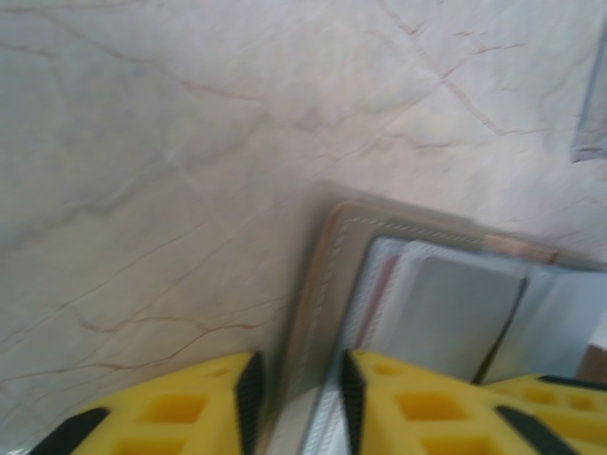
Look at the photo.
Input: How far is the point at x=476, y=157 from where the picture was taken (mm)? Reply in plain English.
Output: 105 mm or so.
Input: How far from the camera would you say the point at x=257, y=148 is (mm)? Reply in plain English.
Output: The point at x=257, y=148 sits about 74 mm away.
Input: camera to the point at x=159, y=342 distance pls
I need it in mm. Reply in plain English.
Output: It's 77 mm away.
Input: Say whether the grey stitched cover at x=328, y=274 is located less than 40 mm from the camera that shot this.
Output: Nope
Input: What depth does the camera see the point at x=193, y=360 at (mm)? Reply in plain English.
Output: About 83 mm from the camera.
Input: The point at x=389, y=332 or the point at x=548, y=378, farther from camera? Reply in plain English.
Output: Looks like the point at x=548, y=378.
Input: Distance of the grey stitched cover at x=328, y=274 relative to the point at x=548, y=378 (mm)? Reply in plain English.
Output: Estimated: 110 mm.
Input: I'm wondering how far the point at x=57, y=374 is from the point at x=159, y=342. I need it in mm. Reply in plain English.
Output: About 19 mm.
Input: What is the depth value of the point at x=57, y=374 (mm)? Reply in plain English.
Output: Close to 69 mm.
